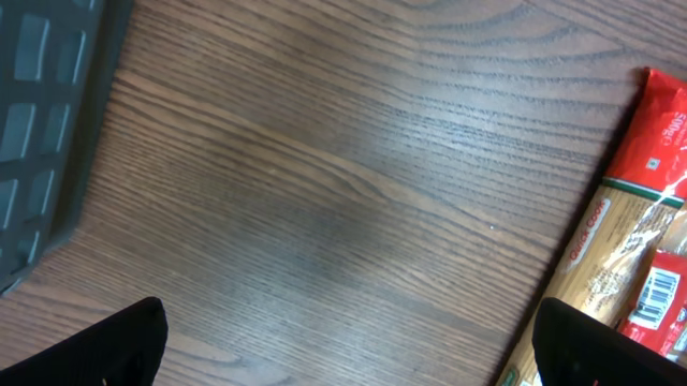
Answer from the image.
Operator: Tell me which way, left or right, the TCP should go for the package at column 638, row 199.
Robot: right
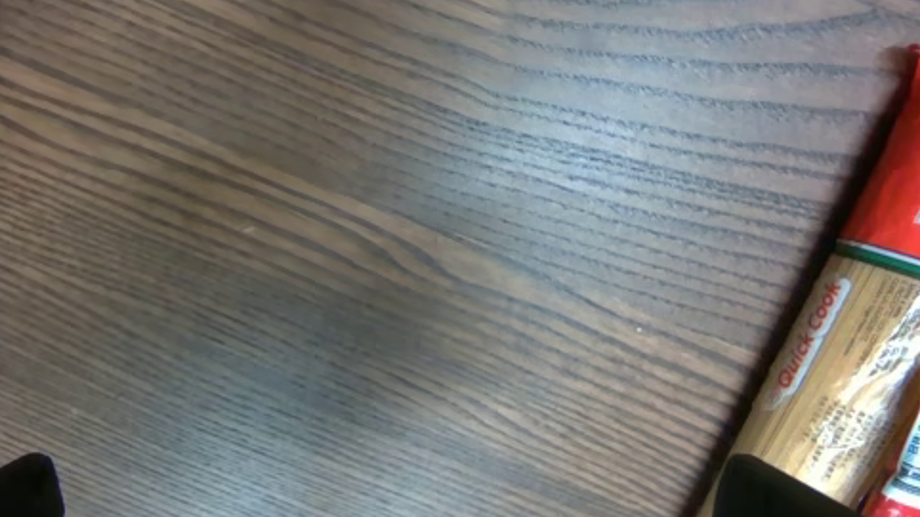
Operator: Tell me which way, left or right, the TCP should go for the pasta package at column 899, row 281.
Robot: right
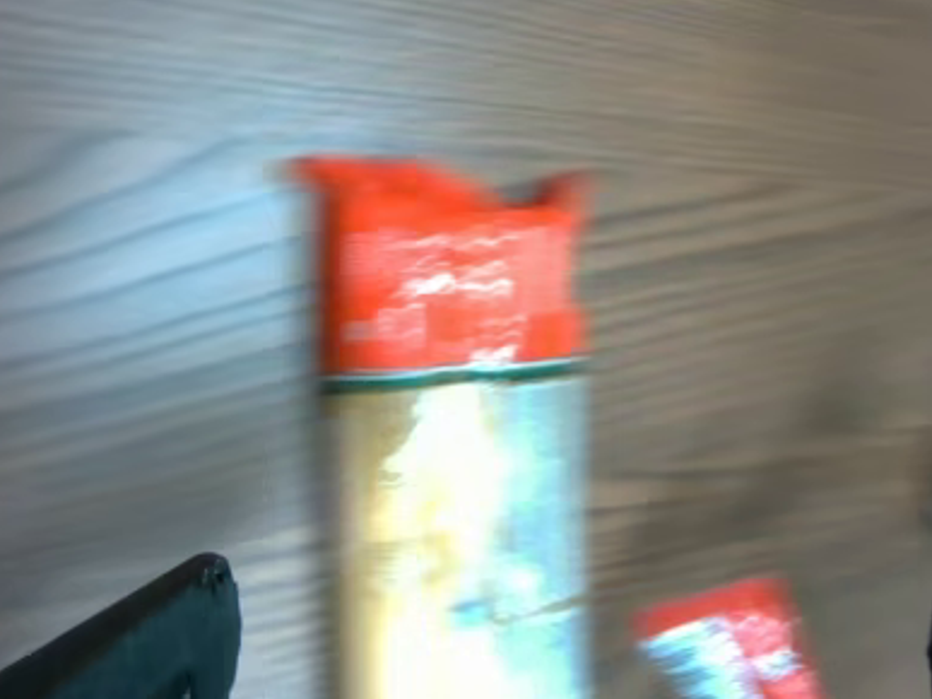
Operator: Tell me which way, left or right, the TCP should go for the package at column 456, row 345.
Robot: left
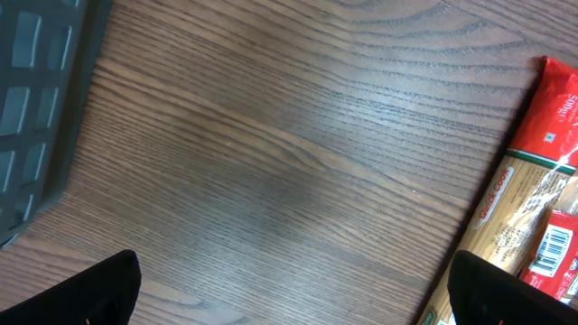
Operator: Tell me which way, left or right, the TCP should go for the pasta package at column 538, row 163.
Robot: right
